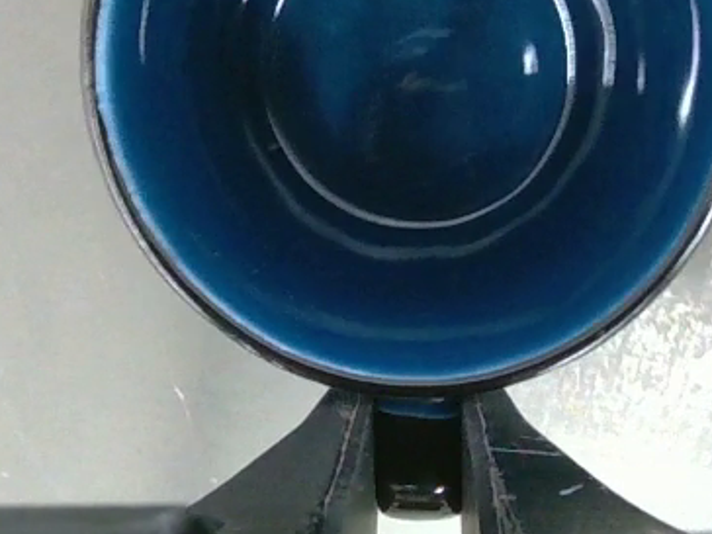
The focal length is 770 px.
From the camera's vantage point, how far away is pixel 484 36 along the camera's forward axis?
0.138m

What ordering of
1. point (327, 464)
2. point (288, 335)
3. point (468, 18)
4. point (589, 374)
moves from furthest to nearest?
point (589, 374) > point (468, 18) > point (288, 335) > point (327, 464)

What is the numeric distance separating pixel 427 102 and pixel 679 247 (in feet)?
0.182

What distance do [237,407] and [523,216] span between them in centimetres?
11.0

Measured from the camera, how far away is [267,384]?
210 millimetres

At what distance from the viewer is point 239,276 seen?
0.117 m

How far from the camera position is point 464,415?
0.368 ft

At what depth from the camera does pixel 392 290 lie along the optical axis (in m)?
0.128

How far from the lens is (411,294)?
0.128 m

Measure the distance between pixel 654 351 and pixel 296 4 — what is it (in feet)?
0.420

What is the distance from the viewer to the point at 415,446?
0.123 metres

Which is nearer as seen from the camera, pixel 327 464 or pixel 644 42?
pixel 327 464

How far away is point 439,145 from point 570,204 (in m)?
0.028

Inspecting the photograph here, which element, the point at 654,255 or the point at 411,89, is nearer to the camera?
the point at 654,255

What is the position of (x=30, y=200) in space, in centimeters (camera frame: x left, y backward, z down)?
(8.3, -20.1, -1.7)

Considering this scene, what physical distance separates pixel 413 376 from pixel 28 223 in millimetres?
131

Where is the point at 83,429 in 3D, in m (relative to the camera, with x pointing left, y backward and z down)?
(0.076, -0.218, 0.045)

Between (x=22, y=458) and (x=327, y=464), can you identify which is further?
(x=22, y=458)

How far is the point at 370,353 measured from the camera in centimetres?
11.6

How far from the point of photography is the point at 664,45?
0.112m

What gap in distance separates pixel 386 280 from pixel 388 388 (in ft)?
0.075

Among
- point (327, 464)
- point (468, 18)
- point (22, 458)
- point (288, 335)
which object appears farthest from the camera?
point (22, 458)

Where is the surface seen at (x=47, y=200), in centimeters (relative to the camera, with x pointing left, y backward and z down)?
(7.8, -20.0, -1.7)
